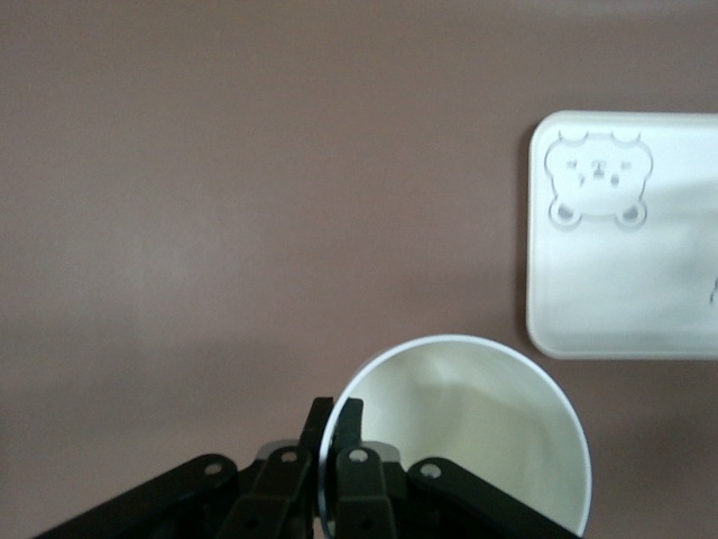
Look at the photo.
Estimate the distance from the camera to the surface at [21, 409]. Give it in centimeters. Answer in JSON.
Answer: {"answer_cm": 39.6}
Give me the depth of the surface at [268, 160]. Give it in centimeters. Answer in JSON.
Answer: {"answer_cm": 39.7}
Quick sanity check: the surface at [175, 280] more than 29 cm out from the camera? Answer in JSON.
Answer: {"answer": true}
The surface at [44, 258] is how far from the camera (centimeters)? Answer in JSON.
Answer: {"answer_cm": 39.4}
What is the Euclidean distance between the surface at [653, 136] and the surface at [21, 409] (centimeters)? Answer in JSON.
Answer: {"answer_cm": 63.6}
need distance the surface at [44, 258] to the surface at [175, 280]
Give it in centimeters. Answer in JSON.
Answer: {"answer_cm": 12.1}
